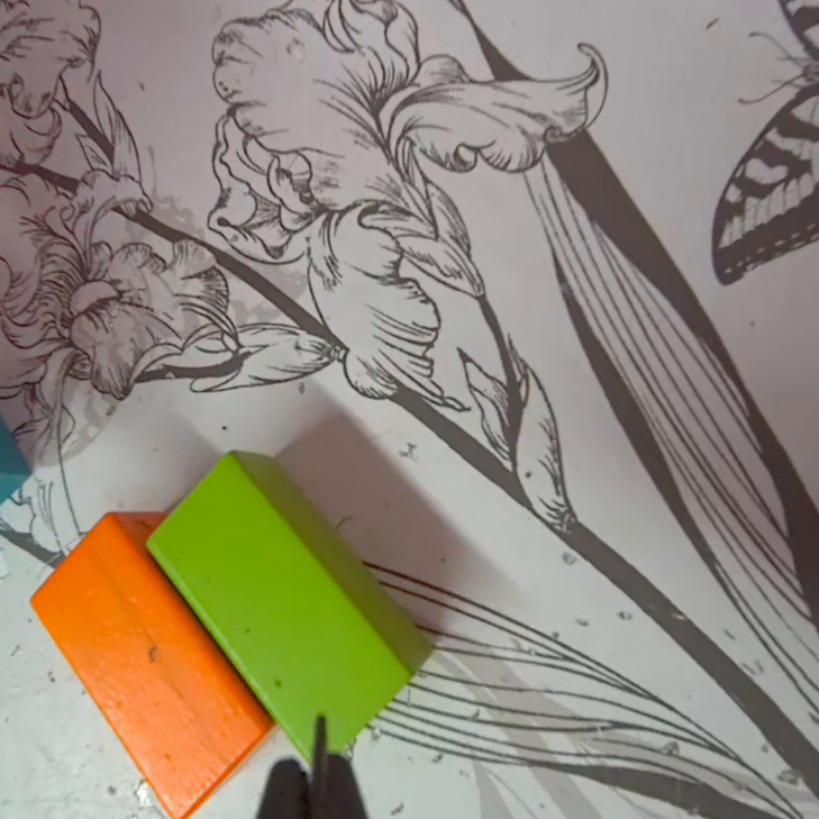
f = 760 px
Prompt: Name the side of the green block at column 321, row 645 where the orange block at column 172, row 697 is, left or right.
1: right 2: left
Response: 2

Prompt: To help someone find the orange block at column 172, row 697, should I tell them to look left of the green block at column 321, row 645 in the image?
1: yes 2: no
Response: 1

